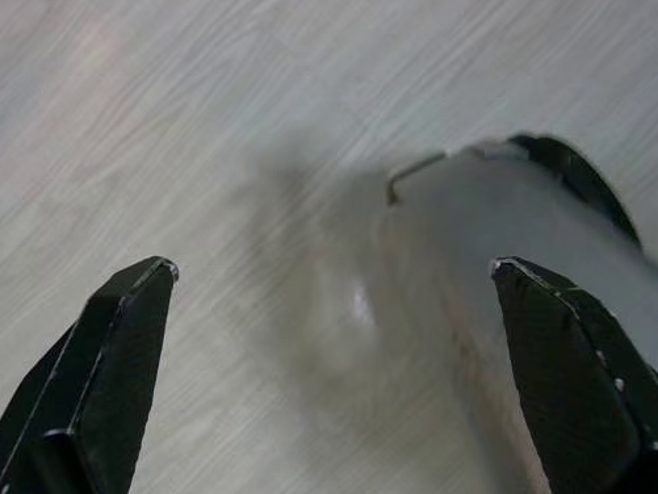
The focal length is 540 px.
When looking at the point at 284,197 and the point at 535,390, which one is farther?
the point at 284,197

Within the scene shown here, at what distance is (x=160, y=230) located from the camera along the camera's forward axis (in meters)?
0.487

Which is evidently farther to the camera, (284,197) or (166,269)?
(284,197)

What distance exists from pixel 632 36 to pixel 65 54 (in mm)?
530

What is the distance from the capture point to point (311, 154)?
484mm

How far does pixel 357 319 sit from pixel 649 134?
0.301 meters

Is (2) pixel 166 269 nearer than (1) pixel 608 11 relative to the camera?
Yes

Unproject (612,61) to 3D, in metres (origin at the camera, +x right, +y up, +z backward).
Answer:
(0.250, 0.165, -0.477)

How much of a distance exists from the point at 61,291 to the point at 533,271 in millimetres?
486

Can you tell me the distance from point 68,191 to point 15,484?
1.600 ft

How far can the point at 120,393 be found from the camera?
0.078 metres

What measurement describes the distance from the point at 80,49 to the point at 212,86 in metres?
0.142

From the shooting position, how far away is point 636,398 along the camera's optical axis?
7.2cm

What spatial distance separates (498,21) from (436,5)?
57 mm

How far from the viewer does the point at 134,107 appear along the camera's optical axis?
0.497 m

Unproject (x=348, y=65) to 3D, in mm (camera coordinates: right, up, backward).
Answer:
(18, 168, -488)

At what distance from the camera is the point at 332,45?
1.607ft

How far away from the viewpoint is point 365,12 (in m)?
0.490

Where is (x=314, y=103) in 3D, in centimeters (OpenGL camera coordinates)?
(-1.3, 13.2, -48.7)

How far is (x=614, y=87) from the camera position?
0.476m

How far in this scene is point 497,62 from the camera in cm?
48.1
